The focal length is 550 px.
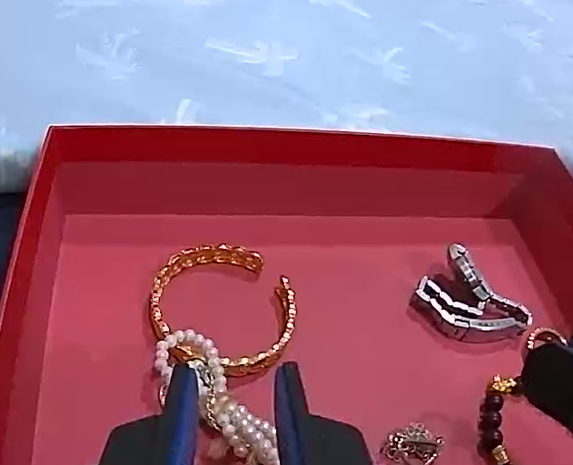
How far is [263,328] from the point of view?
0.692ft

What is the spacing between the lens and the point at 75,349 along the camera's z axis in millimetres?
190

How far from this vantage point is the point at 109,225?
0.23m

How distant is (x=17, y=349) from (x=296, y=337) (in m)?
0.10

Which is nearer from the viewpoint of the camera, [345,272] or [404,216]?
[345,272]

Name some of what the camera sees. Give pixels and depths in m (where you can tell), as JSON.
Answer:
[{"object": "red tray", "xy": [5, 336], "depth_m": 0.141}, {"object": "silver watch", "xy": [469, 309], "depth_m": 0.223}, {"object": "gold bangle", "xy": [224, 312]}]

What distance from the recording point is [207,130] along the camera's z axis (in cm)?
21.7

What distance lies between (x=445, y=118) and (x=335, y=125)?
69 mm

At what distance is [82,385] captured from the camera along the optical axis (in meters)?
0.18

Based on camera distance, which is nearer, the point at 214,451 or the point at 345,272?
the point at 214,451

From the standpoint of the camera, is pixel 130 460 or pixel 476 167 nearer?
pixel 130 460

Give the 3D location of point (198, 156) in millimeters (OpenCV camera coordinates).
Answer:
(-36, -32, 225)

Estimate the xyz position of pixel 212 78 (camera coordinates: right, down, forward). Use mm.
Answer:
(-37, -78, 269)

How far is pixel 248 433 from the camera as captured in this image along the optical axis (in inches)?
6.47

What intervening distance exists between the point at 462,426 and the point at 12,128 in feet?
0.74

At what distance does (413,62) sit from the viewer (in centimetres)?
32.5

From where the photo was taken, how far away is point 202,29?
0.30 meters

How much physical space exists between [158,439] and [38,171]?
132 mm
